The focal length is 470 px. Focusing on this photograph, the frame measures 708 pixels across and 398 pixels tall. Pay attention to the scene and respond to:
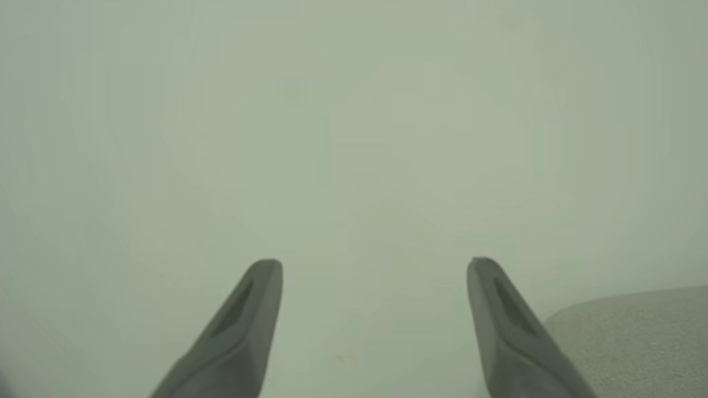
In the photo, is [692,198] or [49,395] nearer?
[692,198]

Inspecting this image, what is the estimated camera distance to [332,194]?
60.9cm

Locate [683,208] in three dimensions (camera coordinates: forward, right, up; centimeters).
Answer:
(51.1, 38.0, -0.8)

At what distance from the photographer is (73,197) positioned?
0.70 m

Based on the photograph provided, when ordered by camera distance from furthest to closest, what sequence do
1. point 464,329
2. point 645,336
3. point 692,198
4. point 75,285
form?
point 75,285 > point 464,329 > point 692,198 > point 645,336

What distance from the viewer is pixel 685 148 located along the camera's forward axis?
0.50 metres

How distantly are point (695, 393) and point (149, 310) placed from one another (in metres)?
0.70

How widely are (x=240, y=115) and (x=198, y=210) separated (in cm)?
14.7

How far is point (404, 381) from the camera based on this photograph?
2.176ft

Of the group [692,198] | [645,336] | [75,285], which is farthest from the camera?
[75,285]

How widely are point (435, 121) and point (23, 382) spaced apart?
846mm

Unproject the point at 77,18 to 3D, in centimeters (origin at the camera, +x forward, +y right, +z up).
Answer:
(61.7, -33.5, 21.6)

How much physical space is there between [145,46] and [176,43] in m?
0.04

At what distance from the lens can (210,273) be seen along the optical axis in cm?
68.2

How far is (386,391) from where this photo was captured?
67.7cm

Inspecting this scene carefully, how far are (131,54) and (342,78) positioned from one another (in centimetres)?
26.5

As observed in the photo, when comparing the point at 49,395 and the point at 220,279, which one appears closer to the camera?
the point at 220,279

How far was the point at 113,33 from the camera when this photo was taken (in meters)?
0.61

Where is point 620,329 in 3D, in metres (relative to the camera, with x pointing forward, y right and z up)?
(0.415, 0.254, -0.123)

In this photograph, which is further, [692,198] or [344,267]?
[344,267]

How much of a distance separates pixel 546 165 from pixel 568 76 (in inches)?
3.85

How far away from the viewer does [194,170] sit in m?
0.64

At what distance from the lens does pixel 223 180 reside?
63.6 cm
